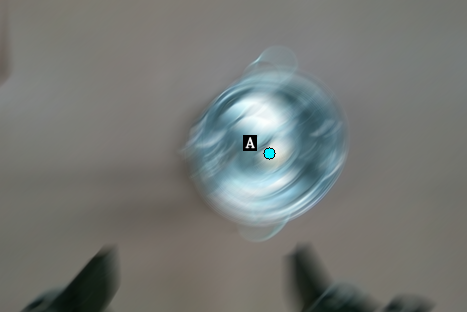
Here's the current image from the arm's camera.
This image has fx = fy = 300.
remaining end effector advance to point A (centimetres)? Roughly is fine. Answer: 29 centimeters.
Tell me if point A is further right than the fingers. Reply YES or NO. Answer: YES.
